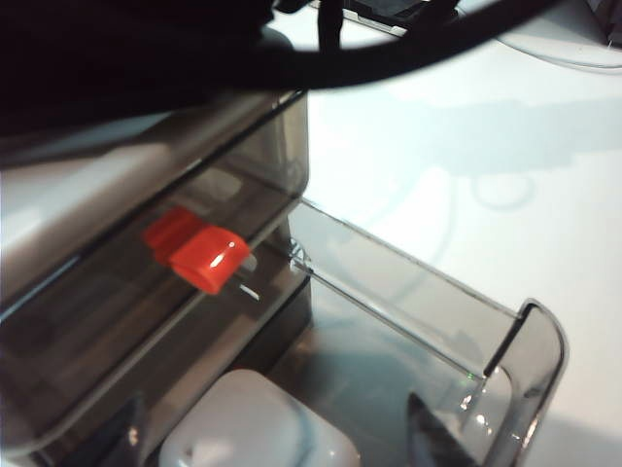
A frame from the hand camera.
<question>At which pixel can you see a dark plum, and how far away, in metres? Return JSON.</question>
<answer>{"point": null, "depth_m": null}</answer>
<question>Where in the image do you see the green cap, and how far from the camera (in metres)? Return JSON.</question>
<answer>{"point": null, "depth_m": null}</answer>
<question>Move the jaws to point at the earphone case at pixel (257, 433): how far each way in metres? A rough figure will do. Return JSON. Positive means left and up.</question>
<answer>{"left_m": 0.01, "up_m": -0.04}</answer>
